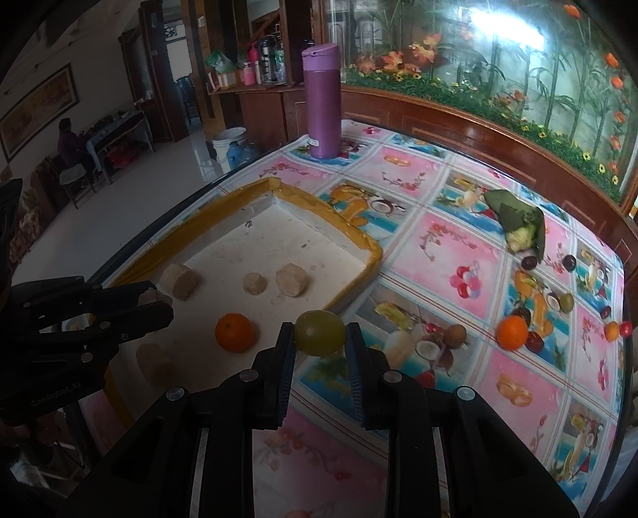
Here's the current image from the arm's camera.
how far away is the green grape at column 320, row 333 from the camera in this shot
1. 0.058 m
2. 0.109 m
2
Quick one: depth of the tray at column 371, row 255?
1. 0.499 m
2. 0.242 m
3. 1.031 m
2
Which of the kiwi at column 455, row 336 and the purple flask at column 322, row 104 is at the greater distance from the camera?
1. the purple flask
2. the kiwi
1
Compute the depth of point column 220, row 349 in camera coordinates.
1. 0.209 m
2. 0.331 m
1
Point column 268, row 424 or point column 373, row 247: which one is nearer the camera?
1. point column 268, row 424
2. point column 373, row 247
1
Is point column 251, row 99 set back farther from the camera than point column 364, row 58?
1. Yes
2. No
1
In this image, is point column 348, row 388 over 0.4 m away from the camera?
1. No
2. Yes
1
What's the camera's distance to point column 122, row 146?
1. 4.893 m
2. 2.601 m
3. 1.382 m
2
